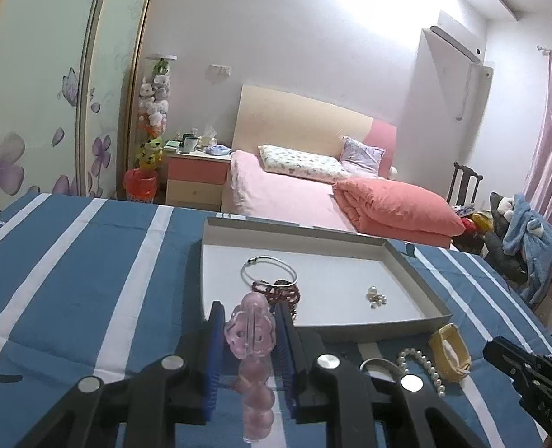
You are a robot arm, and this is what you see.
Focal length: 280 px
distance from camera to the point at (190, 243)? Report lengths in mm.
The depth of the point at (190, 243) is 385mm.

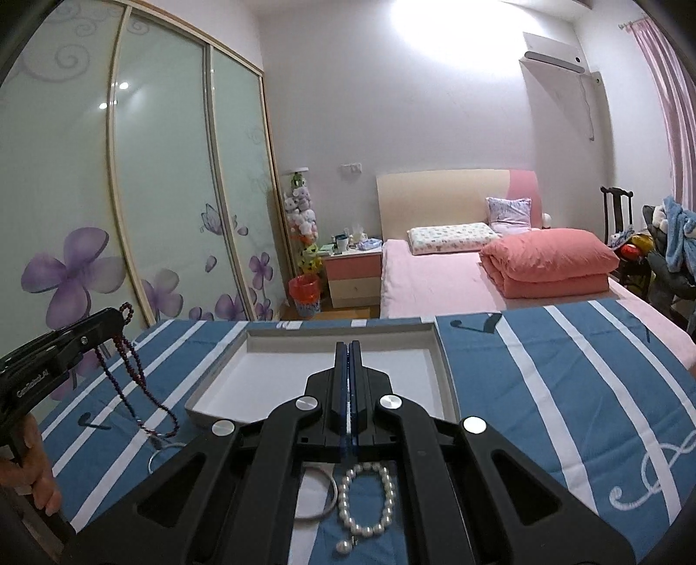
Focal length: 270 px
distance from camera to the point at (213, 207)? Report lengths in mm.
The depth of the point at (213, 207) is 1439mm.

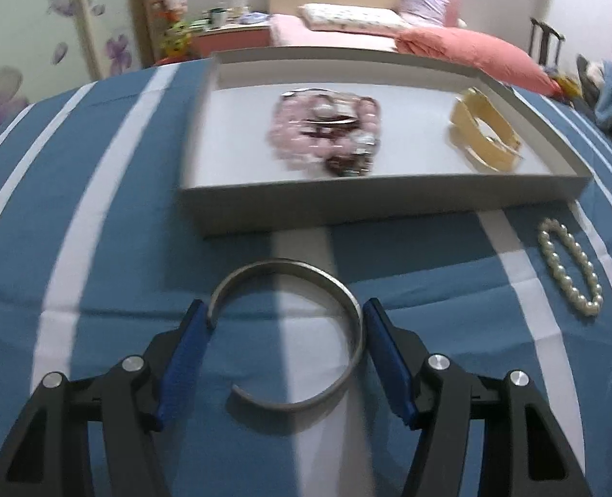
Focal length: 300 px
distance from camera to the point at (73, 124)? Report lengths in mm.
The depth of the point at (73, 124) is 219mm.

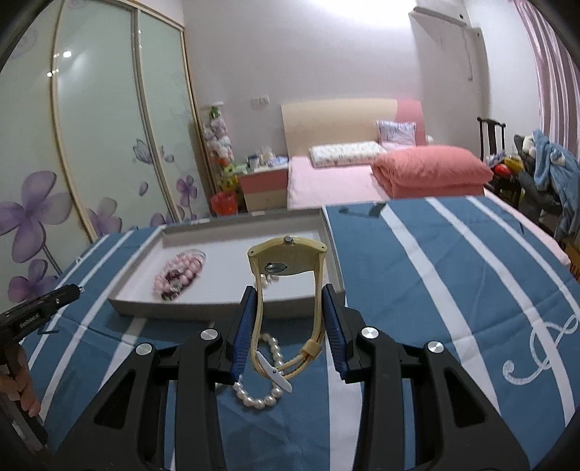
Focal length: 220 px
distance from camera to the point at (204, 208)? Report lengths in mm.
The depth of the point at (204, 208) is 2128mm.

